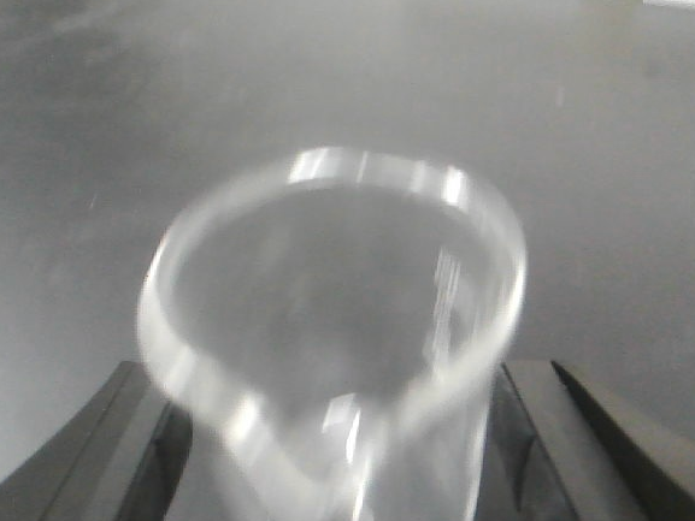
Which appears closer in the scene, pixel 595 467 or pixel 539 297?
pixel 595 467

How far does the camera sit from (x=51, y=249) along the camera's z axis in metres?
0.232

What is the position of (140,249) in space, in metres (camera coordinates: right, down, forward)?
(-0.079, -0.004, 0.226)

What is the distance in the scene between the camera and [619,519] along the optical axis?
0.074m

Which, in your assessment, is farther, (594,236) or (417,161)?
(417,161)

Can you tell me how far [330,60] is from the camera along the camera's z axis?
37.0 cm

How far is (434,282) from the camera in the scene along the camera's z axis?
0.187m

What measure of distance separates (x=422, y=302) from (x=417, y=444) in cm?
4.2

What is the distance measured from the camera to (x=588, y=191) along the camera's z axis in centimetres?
23.8

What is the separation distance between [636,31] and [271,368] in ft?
1.055

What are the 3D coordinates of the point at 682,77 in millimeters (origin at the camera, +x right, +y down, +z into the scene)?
(176, -96, 314)

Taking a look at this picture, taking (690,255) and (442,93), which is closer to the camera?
(690,255)

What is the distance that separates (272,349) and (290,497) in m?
0.044

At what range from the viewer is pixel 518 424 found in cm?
9.8

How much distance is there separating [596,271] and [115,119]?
248mm

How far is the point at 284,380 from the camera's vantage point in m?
0.171

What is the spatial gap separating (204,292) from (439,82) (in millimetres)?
197

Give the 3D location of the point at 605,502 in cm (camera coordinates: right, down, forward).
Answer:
(3.2, 3.1, 7.7)

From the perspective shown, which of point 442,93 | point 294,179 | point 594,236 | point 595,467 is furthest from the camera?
point 442,93

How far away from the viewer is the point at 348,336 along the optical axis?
182 mm

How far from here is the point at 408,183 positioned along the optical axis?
0.245 meters

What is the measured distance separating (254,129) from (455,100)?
10.7 cm

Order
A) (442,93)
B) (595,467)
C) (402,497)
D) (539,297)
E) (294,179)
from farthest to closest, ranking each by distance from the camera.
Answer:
1. (442,93)
2. (294,179)
3. (539,297)
4. (402,497)
5. (595,467)
